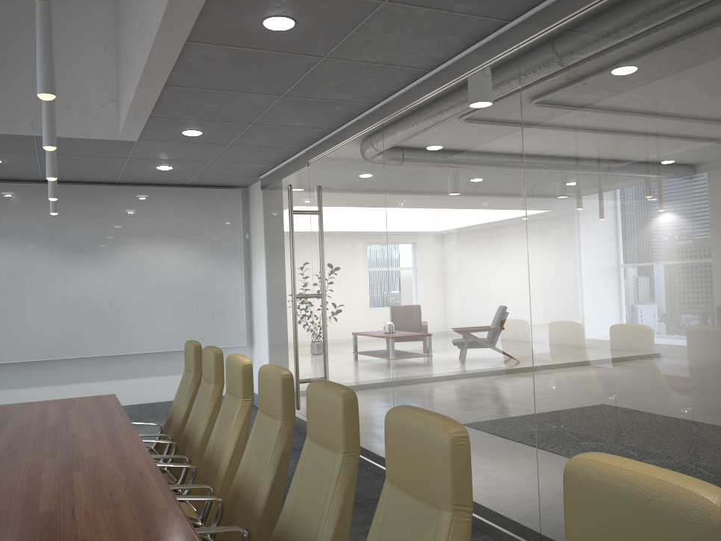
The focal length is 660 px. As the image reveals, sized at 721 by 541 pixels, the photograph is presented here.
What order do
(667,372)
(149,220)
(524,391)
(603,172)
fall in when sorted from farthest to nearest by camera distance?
(149,220)
(524,391)
(603,172)
(667,372)

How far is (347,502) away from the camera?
258 cm

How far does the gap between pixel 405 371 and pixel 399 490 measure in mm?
3692

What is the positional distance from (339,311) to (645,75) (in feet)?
14.4

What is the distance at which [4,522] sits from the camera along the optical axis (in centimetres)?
272

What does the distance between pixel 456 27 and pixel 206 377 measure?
307 cm

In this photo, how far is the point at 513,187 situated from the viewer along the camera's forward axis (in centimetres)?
441

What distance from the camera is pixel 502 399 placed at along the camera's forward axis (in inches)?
180

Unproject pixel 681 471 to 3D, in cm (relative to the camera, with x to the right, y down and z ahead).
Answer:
(159, 99, 326)

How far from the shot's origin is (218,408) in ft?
15.7

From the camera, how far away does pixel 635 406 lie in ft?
11.5

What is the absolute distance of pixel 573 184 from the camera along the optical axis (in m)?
3.90

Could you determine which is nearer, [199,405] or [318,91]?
[199,405]

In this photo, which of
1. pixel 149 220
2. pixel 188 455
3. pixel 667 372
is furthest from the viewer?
pixel 149 220

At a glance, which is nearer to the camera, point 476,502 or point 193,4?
point 193,4

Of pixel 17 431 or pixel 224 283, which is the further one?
pixel 224 283

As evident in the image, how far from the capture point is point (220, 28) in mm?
4231

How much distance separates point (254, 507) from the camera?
10.7 ft

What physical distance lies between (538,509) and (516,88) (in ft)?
9.00

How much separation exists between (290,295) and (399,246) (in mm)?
3123

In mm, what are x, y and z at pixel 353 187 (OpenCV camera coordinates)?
(-69, -855, 6770)

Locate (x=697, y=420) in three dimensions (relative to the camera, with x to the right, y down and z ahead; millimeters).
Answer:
(1620, 719, 3174)

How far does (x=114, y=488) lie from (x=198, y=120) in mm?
4152
